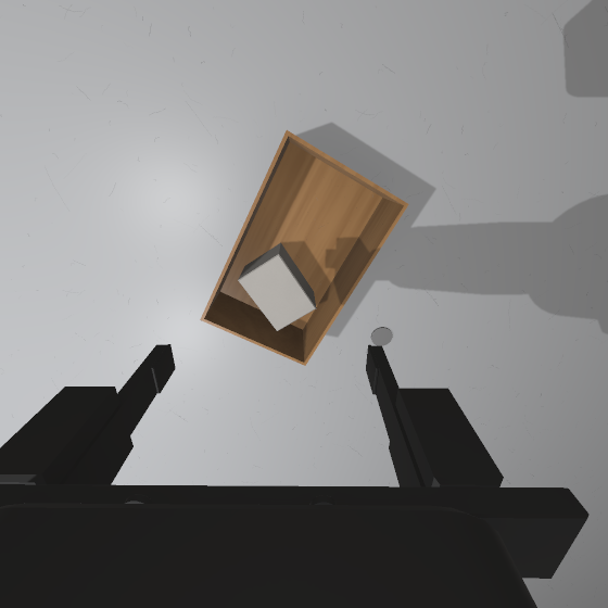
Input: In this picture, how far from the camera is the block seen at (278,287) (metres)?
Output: roughly 0.22 meters
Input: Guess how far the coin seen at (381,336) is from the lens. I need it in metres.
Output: roughly 0.28 meters
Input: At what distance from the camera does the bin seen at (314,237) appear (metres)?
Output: roughly 0.24 meters
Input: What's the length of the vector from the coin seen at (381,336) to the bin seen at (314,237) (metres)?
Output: roughly 0.11 meters
